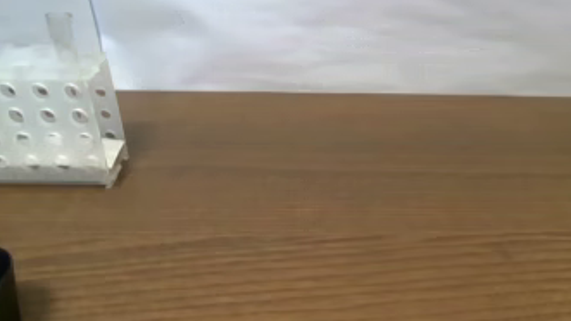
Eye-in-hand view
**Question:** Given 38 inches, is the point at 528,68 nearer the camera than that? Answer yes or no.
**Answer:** yes

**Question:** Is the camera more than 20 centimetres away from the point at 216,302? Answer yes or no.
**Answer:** yes

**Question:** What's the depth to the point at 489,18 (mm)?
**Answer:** It's about 580 millimetres away.

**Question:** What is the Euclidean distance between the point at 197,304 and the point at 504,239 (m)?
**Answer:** Close to 0.218 metres.

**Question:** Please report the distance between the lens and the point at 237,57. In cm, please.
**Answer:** That's 61.7 centimetres.

